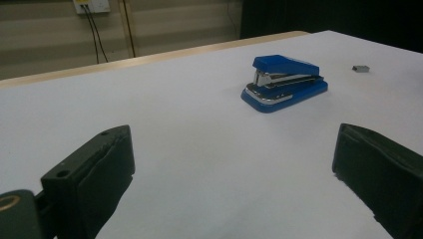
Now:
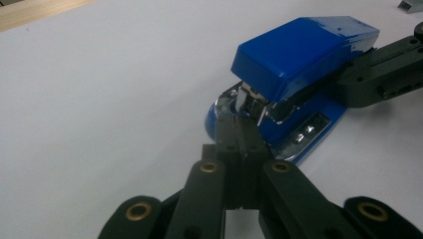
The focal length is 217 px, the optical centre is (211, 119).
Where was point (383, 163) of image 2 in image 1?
[316, 114]
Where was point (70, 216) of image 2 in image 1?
[188, 110]
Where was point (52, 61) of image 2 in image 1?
[176, 72]
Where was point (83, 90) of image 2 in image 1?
[190, 81]
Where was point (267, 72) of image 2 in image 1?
[262, 63]
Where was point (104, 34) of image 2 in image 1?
[197, 65]
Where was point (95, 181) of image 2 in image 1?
[196, 104]
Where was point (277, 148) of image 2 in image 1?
[268, 97]
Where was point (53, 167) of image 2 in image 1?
[181, 99]
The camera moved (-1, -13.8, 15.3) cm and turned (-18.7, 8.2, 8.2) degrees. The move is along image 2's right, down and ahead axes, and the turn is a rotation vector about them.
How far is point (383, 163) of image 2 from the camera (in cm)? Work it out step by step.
Same point in image 1: (316, 114)
Lens distortion: small
Without the rotation = (316, 114) rotated by (18.7, -8.2, -8.2) degrees = (279, 29)
Disparity in y = 29 − 163 = -134 px
Pixels from centre = 29 − 119 = -90 px
Depth = (focal length × move down − pixels from centre × move ahead) ÷ disparity = (217 × (-13.8) − (-90) × 15.3) ÷ (-134) = (-2994.6 − (-1377)) ÷ (-134) = -1617.6 ÷ (-134) = 12.1 cm
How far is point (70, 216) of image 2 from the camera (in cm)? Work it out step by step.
Same point in image 1: (188, 110)
Lens distortion: small
Without the rotation = (188, 110) rotated by (18.7, -8.2, -8.2) degrees = (146, 40)
Disparity in y = 40 − 216 = -176 px
Pixels from centre = 40 − 119 = -79 px
Depth = (focal length × move down − pixels from centre × move ahead) ÷ disparity = (217 × (-13.8) − (-79) × 15.3) ÷ (-176) = (-2994.6 − (-1208.7)) ÷ (-176) = -1785.9 ÷ (-176) = 10.1 cm
